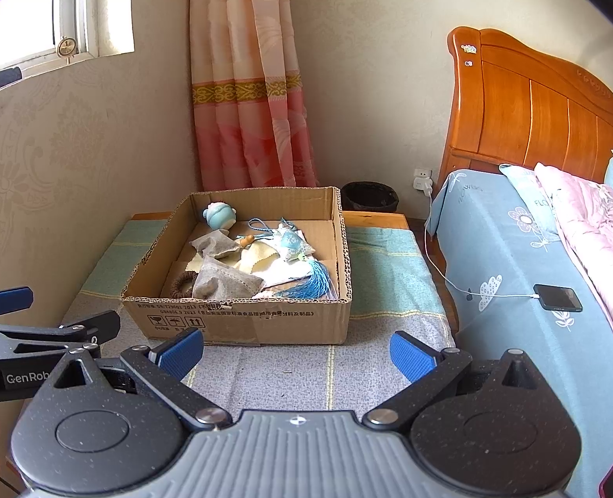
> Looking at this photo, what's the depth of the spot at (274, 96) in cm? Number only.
77.6
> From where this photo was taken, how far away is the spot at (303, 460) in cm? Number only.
4.2
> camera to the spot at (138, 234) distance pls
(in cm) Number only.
49.1
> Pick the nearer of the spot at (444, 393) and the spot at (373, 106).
spot at (444, 393)
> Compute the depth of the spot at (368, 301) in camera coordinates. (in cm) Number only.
37.2
